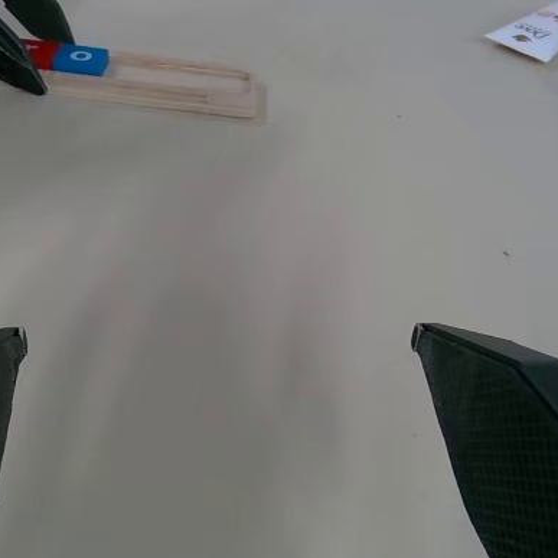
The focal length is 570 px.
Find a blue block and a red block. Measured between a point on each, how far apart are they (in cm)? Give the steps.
Blue block: pixel (74, 58), depth ~ 35.5 cm
Red block: pixel (41, 51), depth ~ 35.8 cm
Difference across the image ~ 2.3 cm
Depth difference = 35.8 - 35.5 = 0.3 cm
Total distance = sqrt(difference across the image**2 + depth difference**2) = sqrt(2.3**2 + 0.3**2) = 2.3 cm
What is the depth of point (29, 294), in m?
0.229
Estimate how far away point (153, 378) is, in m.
0.203
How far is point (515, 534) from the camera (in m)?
0.072
